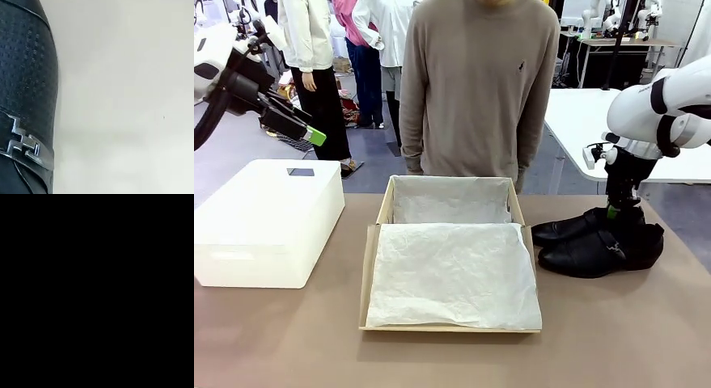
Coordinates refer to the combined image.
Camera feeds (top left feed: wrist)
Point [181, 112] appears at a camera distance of 9in.
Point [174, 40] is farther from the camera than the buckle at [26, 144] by 4in.
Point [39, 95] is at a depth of 6in.
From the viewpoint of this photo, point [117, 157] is 9in away.
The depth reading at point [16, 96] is 5in.
